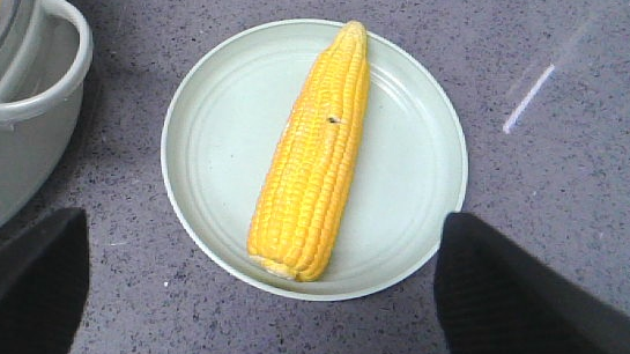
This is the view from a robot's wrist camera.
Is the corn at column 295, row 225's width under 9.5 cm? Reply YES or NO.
YES
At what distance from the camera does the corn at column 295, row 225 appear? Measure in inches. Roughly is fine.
13 in
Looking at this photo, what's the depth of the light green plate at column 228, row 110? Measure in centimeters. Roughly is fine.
40 cm
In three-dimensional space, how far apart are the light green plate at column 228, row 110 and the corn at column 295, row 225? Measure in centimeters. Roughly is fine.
11 cm
